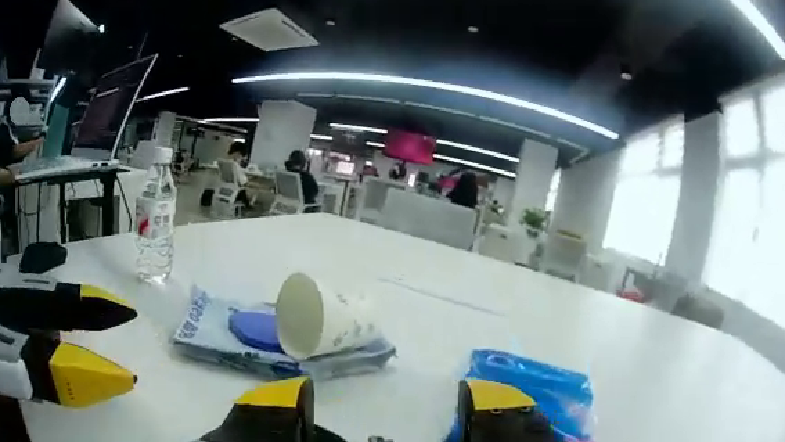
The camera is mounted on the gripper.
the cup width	0.086m
